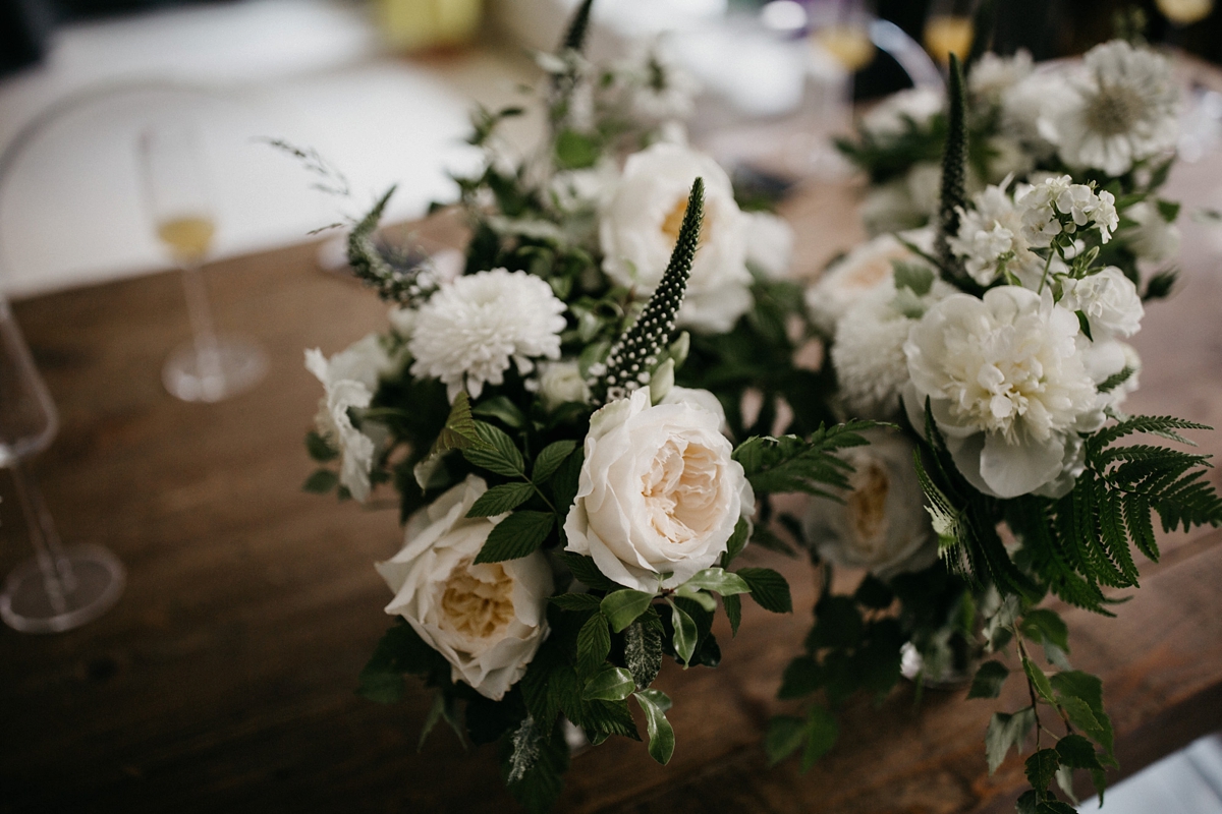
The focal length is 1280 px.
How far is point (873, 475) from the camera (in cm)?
63.7
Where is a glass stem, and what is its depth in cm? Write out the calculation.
Position in the image: (44, 539)
Edges: (18, 460), (66, 611)
Apparent size = √((66 − 18)² + (611 − 460)²) = 158 px
Real size ≈ 9.7 cm
Depth = focal length × real size / apparent size = 1280 × 9.7 / 158 = 78.6 cm
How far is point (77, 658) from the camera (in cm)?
74.5
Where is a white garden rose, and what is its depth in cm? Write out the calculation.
Position in the image: (469, 594)
Edges: (423, 509), (515, 680)
Apparent size = √((515 − 423)² + (680 − 509)²) = 194 px
Real size ≈ 8.6 cm
Depth = focal length × real size / apparent size = 1280 × 8.6 / 194 = 56.7 cm
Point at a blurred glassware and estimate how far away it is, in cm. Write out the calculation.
Position in the image: (189, 254)
Edges: (163, 122), (219, 401)
Apparent size = √((219 − 163)² + (401 − 122)²) = 285 px
Real size ≈ 22.0 cm
Depth = focal length × real size / apparent size = 1280 × 22.0 / 285 = 98.8 cm
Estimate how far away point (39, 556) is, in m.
0.810
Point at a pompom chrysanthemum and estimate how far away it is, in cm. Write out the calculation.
Position in the image: (485, 330)
Edges: (414, 358), (561, 301)
Apparent size = √((561 − 414)² + (358 − 301)²) = 158 px
Real size ≈ 7.2 cm
Depth = focal length × real size / apparent size = 1280 × 7.2 / 158 = 58.3 cm
